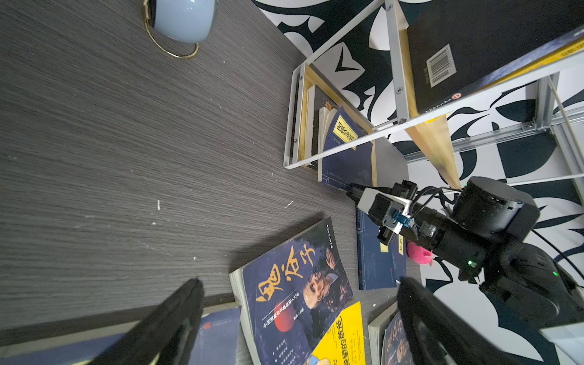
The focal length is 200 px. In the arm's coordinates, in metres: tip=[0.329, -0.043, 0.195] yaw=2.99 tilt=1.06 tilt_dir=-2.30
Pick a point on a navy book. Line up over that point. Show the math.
Navy book: at (295, 295)
Where the gripper would land: (176, 271)
Gap right in the image ≈ 0.160 m
Gap up in the image ≈ -0.038 m
Image right, in the arm's axes = (cos(yaw), sin(yaw)) = (cos(2.99), sin(2.99)) = (-0.989, 0.151)
Image up, in the arm's axes = (-sin(yaw), cos(yaw)) = (-0.151, -0.989)
Move = gap right × image right + gap up × image up = 0.160 × (-0.989, 0.151) + (-0.038) × (-0.151, -0.989) = (-0.153, 0.062) m
New position = tip + move = (0.329, -0.043) + (-0.153, 0.062) = (0.176, 0.019) m
Length of the move = √((-0.153)² + 0.062²) = 0.165 m
Lined up to begin with (within 0.02 m)? 0.165 ≥ 0.02, so no
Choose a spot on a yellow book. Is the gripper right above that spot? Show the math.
Yellow book: at (339, 349)
Where the gripper would land: (176, 271)
Gap right in the image ≈ 0.276 m
Gap up in the image ≈ -0.129 m
Image right, in the arm's axes = (cos(yaw), sin(yaw)) = (cos(2.99), sin(2.99)) = (-0.989, 0.151)
Image up, in the arm's axes = (-sin(yaw), cos(yaw)) = (-0.151, -0.989)
Move = gap right × image right + gap up × image up = 0.276 × (-0.989, 0.151) + (-0.129) × (-0.151, -0.989) = (-0.253, 0.169) m
New position = tip + move = (0.329, -0.043) + (-0.253, 0.169) = (0.076, 0.126) m
Length of the move = √((-0.253)² + 0.169²) = 0.304 m
Lined up (within 0.02 m)? 0.304 ≥ 0.02, so no
